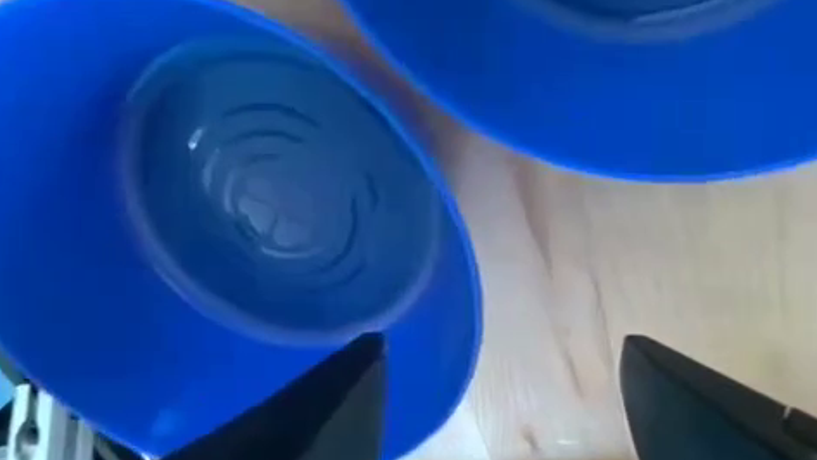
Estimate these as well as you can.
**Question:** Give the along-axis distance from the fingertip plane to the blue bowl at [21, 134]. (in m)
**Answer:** 0.028 m.

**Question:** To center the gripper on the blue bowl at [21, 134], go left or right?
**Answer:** Left.

